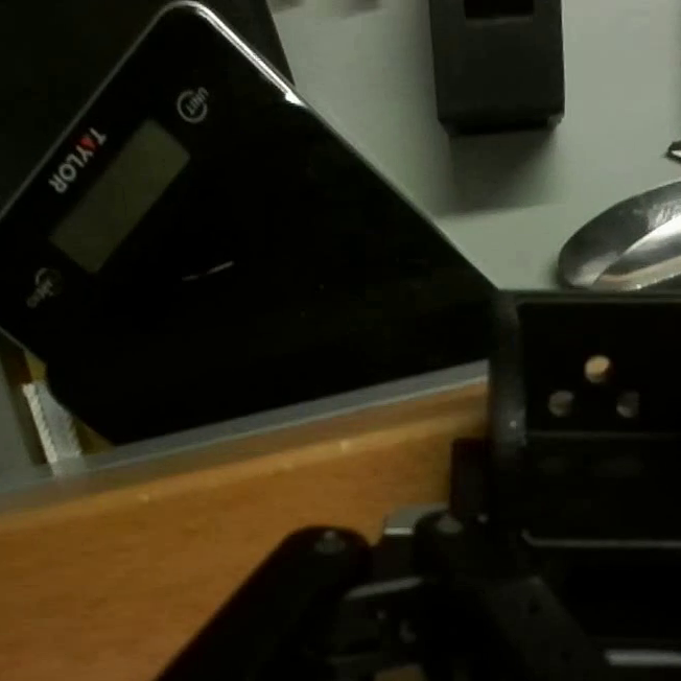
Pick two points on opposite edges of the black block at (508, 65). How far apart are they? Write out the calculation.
Real span ≈ 4.5 cm
Opposite edges: (434, 69), (563, 63)
Apparent span = √((563 − 434)² + (69 − 63)²) = 129 px
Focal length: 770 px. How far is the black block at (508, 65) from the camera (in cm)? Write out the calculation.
Depth = focal length × real span ÷ apparent span = 770 × 4.5 ÷ 129 = 26.9 cm
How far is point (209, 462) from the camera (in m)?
0.20
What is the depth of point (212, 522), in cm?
19.1
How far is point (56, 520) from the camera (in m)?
0.19
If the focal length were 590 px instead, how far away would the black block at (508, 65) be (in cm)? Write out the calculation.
Depth = focal length × real span ÷ apparent span = 590 × 4.5 ÷ 129 = 20.6 cm
